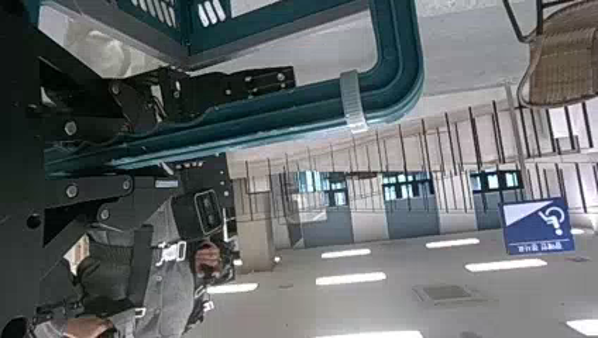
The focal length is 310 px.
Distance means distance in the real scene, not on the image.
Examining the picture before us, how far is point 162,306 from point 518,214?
3.746m

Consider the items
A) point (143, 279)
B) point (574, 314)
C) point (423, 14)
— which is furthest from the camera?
point (574, 314)

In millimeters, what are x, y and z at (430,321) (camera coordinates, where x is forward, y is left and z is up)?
(3494, -1492, -1722)

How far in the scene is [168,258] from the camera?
1.011 meters

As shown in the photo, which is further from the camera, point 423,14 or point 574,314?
point 574,314

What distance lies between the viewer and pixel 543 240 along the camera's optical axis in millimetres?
3342

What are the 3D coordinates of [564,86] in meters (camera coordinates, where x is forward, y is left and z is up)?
(1.624, -1.411, 0.462)

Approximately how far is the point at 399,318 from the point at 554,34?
3.290 m

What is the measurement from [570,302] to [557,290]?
0.399 metres

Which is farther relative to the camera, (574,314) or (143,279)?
(574,314)

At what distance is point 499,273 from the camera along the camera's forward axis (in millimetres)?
4711

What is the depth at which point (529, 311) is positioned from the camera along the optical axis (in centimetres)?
339.5

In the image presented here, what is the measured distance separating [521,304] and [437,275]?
1.539 m

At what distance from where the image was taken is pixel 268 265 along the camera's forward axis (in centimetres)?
695.2

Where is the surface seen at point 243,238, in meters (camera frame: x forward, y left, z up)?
(6.973, 1.313, -1.512)

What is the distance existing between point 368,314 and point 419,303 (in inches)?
28.30

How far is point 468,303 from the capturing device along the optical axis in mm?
3837

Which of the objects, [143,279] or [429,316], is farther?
[429,316]

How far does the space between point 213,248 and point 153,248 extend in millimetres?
207

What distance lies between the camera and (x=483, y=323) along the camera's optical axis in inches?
129.08

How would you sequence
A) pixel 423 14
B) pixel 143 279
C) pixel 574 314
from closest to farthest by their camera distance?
pixel 143 279 → pixel 423 14 → pixel 574 314

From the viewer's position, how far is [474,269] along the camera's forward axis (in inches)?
199.09

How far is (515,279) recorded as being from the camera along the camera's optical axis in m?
4.405
